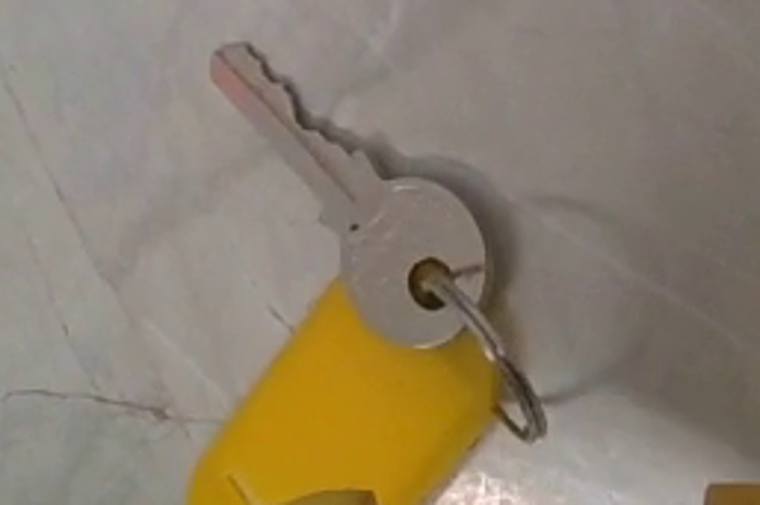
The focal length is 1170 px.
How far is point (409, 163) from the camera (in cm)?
11.5
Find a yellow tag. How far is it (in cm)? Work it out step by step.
Position in the image: (350, 409)
Endpoints: (260, 382), (424, 504)
Apparent size = √((424 - 260)² + (504 - 382)²) = 204 px
True size ≈ 2.2 cm
Distance from the camera = focal length × true size / apparent size = 1170 × 2.2 / 204 = 12.6 cm
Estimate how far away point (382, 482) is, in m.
0.116
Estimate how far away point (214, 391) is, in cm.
13.1
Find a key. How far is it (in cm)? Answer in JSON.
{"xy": [397, 228], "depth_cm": 11.6}
